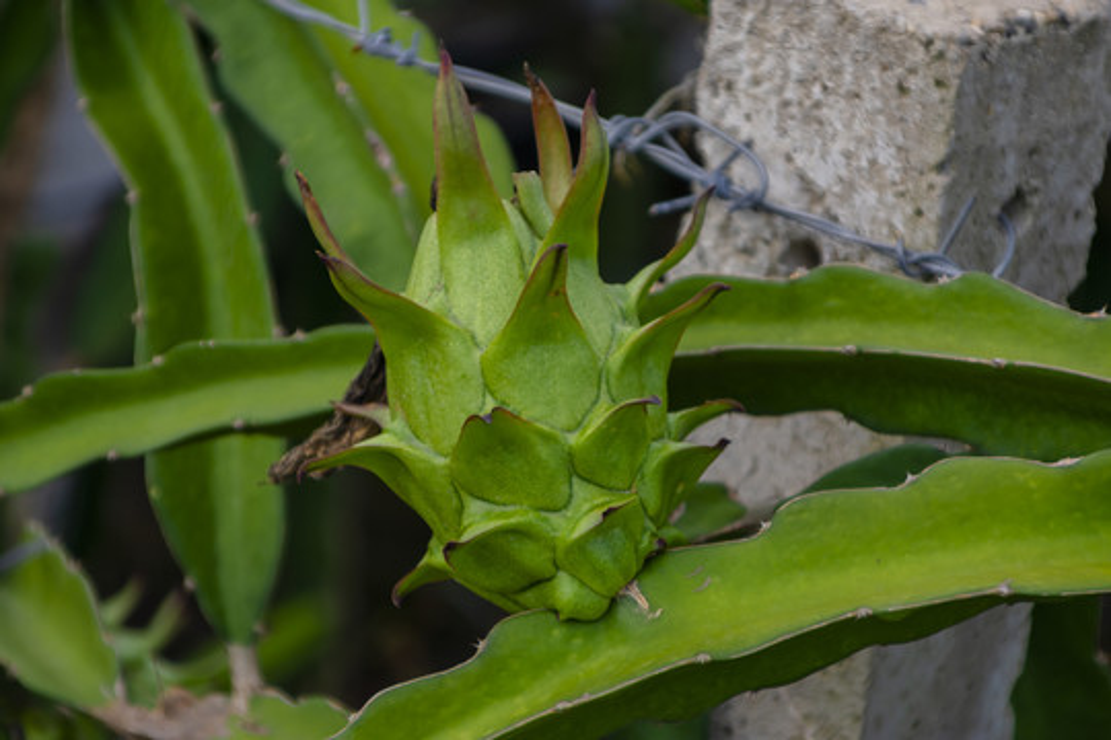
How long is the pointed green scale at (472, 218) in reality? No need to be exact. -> Approximately 6 cm.
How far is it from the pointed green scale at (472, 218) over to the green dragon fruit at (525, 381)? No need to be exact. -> Approximately 4 cm.
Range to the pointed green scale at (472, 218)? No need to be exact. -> Approximately 43 cm.
